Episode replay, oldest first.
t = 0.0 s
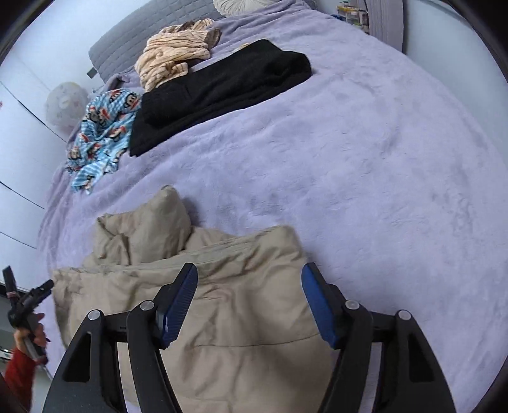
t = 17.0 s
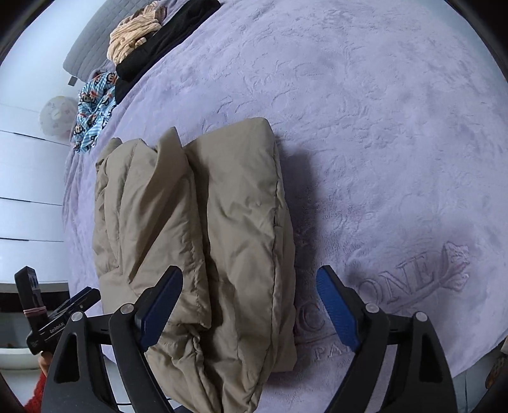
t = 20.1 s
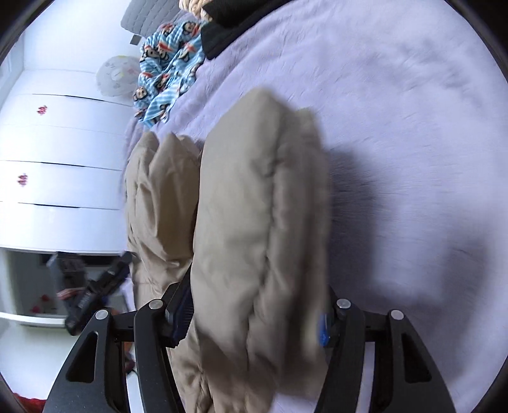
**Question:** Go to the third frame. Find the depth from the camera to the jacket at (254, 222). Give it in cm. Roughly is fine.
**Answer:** 8 cm

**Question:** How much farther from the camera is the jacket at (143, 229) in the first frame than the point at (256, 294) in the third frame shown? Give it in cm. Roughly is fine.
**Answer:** 17 cm

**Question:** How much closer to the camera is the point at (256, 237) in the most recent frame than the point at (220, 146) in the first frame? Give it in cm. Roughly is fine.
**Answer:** 26 cm

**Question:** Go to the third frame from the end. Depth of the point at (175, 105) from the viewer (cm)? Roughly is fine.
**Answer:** 39 cm

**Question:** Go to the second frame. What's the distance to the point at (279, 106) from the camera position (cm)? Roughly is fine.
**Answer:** 21 cm

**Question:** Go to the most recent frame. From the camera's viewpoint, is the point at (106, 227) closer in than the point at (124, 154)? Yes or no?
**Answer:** no

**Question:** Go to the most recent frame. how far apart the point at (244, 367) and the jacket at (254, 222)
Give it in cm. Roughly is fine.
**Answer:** 7 cm

